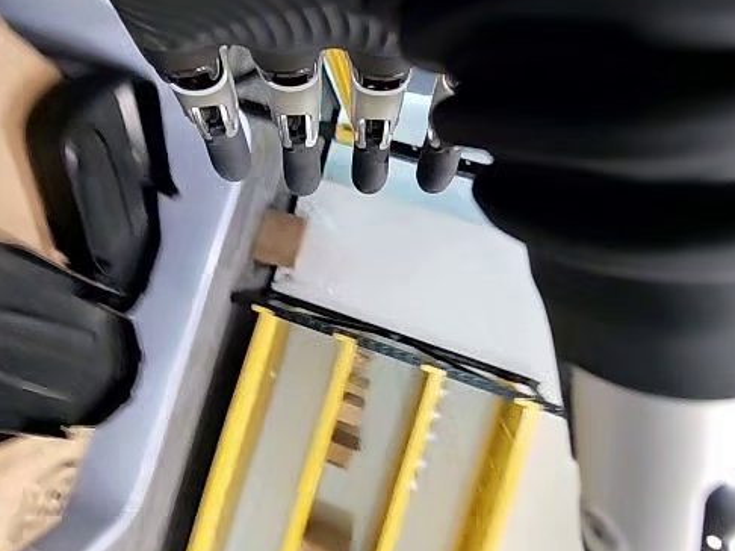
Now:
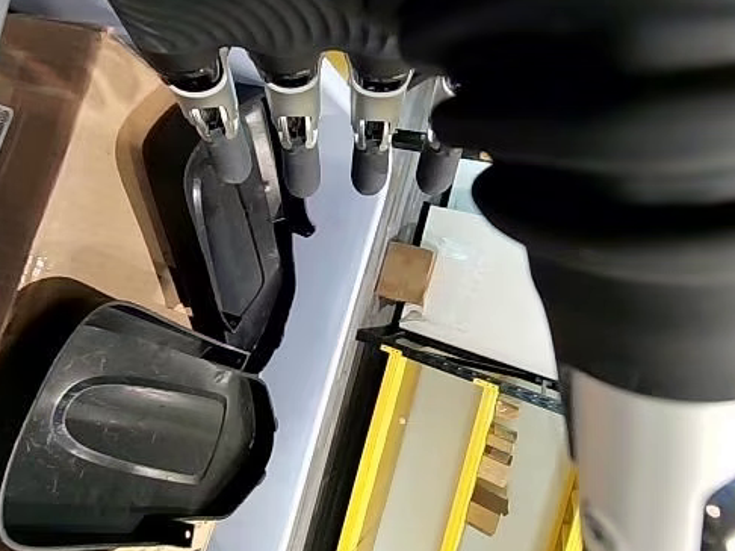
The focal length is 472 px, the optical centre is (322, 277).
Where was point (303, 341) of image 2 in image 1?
[169, 289]
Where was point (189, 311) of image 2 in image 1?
[64, 256]
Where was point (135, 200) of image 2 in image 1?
[18, 161]
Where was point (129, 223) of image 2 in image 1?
[13, 180]
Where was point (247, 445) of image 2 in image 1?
[115, 374]
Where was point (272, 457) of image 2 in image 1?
[137, 384]
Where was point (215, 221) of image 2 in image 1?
[89, 181]
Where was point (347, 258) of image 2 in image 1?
[209, 219]
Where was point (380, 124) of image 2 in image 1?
on the gripper
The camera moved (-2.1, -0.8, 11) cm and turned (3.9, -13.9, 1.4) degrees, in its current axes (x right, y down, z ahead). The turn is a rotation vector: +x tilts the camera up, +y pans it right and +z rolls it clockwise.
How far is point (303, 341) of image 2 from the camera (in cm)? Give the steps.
In image 1: (169, 289)
Lens distortion: small
With the camera's turn undone = (169, 289) rotated by (-3.9, 13.9, -1.4) degrees = (289, 322)
Disparity in y = 322 - 341 = -19 px
Pixels from centre = 322 - 277 = 45 px
Depth = (focal length * move down - pixels from centre * move ahead) / disparity = (472 * (-0.8) - 45 * 11) / (-19) = (-377.6 - 495) / (-19) = -872.6 / (-19) = 45.9 cm
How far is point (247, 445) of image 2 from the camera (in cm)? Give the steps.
In image 1: (115, 374)
Lens distortion: small
With the camera's turn undone = (115, 374) rotated by (-3.9, 13.9, -1.4) degrees = (241, 403)
Disparity in y = 403 - 445 = -42 px
Pixels from centre = 403 - 277 = 126 px
Depth = (focal length * move down - pixels from centre * move ahead) / disparity = (472 * (-0.8) - 126 * 11) / (-42) = (-377.6 - 1386) / (-42) = -1763.6 / (-42) = 42.0 cm
